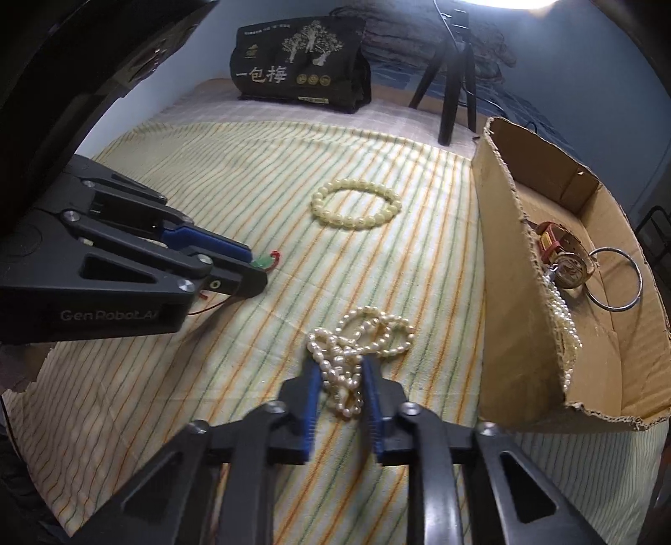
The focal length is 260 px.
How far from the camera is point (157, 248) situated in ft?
0.26

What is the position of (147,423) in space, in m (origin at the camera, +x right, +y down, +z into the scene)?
(-0.105, 0.073, 0.100)

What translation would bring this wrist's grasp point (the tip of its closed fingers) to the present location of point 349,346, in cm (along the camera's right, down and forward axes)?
(0.5, -0.9, -0.3)

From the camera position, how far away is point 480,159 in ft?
0.54

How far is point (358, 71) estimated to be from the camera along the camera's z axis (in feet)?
0.82

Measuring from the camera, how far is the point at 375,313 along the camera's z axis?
0.13 meters

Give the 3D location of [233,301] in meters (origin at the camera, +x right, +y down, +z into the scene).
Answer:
(-0.059, 0.005, 0.138)

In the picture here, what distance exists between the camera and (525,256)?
0.09 meters

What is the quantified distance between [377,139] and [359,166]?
0.06m

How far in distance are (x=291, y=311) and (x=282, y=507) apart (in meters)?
0.10

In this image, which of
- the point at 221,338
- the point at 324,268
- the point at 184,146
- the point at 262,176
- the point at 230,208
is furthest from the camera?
the point at 184,146

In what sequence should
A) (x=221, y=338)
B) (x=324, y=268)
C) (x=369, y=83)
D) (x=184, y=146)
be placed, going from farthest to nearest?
1. (x=369, y=83)
2. (x=184, y=146)
3. (x=324, y=268)
4. (x=221, y=338)

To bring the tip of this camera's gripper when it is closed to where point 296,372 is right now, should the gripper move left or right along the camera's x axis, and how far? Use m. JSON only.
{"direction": "left", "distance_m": 0.021}

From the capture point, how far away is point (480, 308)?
13.8cm

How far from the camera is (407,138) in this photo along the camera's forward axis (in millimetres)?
230

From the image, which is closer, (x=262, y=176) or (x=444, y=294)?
(x=444, y=294)

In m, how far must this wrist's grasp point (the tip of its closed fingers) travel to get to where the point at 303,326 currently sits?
0.03

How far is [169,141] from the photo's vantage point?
0.817ft

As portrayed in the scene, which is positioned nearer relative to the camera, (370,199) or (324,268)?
(324,268)

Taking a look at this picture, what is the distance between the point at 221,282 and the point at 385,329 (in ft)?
0.28

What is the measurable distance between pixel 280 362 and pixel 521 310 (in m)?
0.12

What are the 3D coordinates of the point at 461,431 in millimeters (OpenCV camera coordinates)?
(41, 46, 69)

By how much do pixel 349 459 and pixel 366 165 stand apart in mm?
218

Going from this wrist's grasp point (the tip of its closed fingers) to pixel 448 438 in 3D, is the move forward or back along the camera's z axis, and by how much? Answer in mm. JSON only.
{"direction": "back", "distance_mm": 63}

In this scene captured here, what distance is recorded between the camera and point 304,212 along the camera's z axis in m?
0.17

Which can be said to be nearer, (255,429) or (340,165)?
(255,429)

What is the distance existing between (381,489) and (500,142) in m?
0.30
